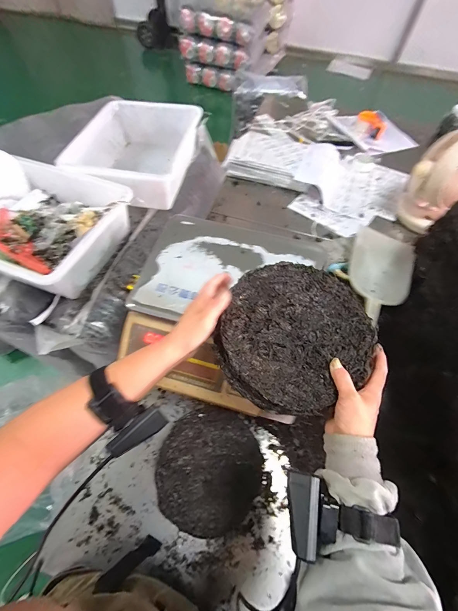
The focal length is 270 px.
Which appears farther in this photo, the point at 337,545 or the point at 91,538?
the point at 91,538

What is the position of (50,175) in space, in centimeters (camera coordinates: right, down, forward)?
(-41.4, -30.1, 62.1)

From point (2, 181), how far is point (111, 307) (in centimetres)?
39.8

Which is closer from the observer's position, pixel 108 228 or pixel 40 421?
pixel 40 421

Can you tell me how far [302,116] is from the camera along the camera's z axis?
1.307m

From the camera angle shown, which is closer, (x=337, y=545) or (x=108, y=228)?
(x=337, y=545)

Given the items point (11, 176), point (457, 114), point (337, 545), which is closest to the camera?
point (337, 545)

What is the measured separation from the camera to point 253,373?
1.071ft

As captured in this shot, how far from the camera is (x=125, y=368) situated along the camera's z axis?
0.317 m

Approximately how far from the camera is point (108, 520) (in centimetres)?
52.7

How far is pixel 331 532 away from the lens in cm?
25.3

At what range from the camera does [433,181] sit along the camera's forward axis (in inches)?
31.60

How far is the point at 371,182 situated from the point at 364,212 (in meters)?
0.206

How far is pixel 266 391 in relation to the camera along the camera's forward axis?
0.316 metres

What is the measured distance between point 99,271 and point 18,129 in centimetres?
115.6

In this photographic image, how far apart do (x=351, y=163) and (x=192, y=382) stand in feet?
3.837

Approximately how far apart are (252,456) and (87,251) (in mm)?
509

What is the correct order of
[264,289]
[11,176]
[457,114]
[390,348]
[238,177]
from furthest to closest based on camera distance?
[457,114]
[238,177]
[390,348]
[11,176]
[264,289]

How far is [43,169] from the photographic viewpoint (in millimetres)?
618

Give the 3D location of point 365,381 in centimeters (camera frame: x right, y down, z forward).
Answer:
(16.4, 9.1, 32.2)

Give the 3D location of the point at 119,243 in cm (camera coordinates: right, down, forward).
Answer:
(-25.4, -14.4, 62.4)

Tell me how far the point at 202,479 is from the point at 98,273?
47.1cm

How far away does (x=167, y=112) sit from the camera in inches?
31.89
